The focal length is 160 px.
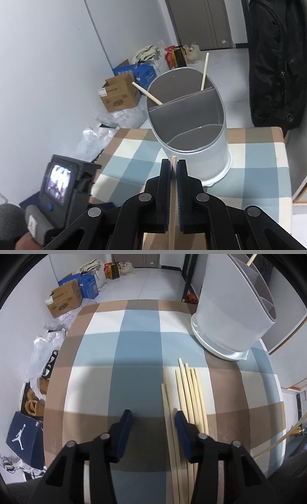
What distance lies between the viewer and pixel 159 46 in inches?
80.56

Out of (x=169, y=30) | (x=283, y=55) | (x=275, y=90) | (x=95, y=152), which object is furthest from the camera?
(x=169, y=30)

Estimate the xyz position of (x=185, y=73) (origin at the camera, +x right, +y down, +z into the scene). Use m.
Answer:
(0.050, -0.084, 0.255)

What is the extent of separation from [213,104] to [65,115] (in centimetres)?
107.8

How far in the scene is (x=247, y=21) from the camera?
2.073 ft

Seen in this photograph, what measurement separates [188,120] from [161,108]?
0.163 feet

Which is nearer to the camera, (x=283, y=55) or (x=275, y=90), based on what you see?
(x=283, y=55)

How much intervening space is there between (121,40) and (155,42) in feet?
2.174

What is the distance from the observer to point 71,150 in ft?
3.542

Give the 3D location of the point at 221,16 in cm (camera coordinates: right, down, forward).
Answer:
(90.0, -152.4, 177.2)

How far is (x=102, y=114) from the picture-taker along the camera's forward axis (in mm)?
1297

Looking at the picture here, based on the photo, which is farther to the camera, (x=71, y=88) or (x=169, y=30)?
(x=169, y=30)

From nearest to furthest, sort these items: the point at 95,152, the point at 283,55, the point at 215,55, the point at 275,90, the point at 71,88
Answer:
1. the point at 283,55
2. the point at 275,90
3. the point at 95,152
4. the point at 71,88
5. the point at 215,55

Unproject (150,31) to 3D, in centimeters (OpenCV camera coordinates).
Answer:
(-7.2, -118.8, 185.6)

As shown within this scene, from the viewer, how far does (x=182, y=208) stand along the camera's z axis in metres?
0.069

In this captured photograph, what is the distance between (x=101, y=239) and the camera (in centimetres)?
5.4

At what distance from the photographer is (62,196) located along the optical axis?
0.155 m

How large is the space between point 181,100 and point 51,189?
22.5 centimetres

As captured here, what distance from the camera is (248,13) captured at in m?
0.598

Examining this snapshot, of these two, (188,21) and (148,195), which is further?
(188,21)

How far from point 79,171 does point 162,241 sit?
169 millimetres

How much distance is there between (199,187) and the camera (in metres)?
0.085

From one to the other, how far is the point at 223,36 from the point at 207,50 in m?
0.340
